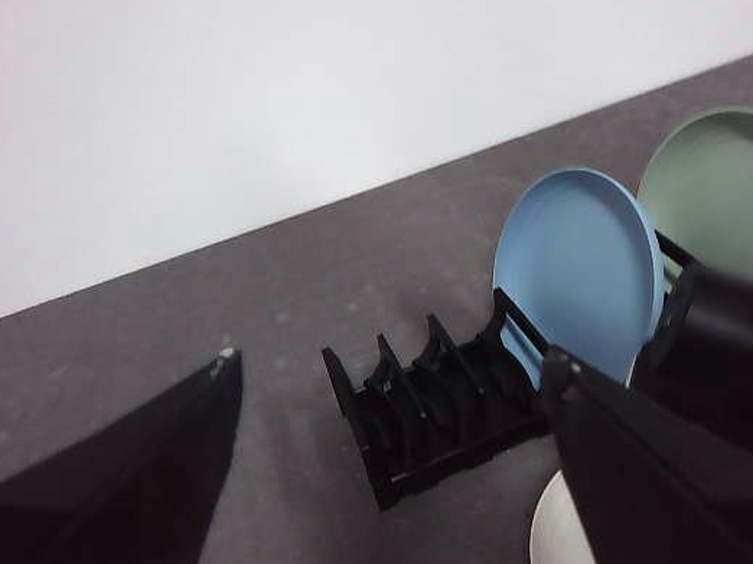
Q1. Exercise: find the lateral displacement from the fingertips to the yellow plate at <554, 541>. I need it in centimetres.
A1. right 11.7 centimetres

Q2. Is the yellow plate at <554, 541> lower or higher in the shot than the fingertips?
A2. lower

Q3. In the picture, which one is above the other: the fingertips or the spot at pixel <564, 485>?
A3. the fingertips

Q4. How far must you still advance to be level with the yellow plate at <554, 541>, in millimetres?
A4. 256 millimetres

